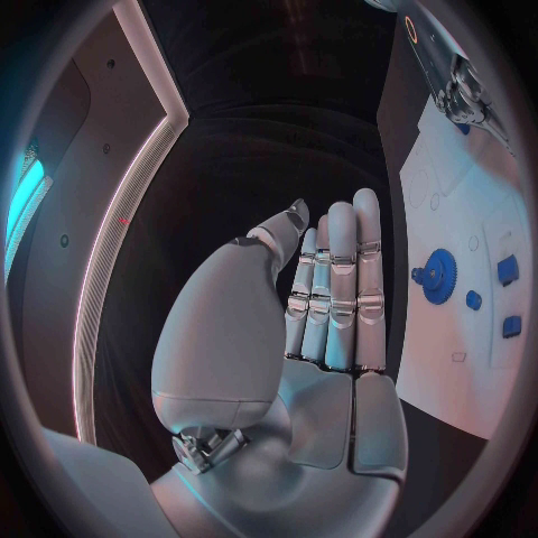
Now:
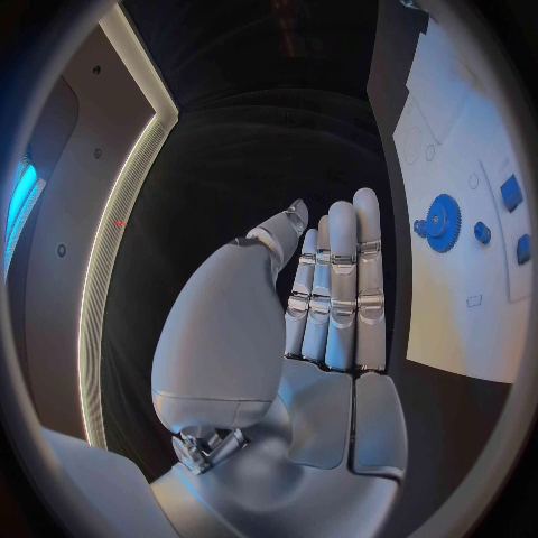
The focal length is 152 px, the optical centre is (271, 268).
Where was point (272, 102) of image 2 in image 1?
[282, 118]
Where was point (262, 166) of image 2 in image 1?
[269, 183]
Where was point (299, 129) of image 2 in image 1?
[307, 149]
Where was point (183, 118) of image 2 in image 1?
[193, 123]
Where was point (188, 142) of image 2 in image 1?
[197, 149]
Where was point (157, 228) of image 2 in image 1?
[161, 231]
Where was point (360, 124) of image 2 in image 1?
[367, 149]
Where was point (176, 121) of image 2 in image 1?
[186, 125]
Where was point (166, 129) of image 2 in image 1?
[176, 132]
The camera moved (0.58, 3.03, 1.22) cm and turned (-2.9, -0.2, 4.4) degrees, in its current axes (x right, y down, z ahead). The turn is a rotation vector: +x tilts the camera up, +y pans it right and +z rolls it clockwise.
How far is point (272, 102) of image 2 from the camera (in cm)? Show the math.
Match in image 1: (282, 118)
Lens distortion: too large to triangulate
Depth by eye ≈ 81.9 cm
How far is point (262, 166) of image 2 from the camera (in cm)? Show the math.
Match in image 1: (269, 183)
Lens distortion: too large to triangulate
Depth by eye ≈ 68.7 cm
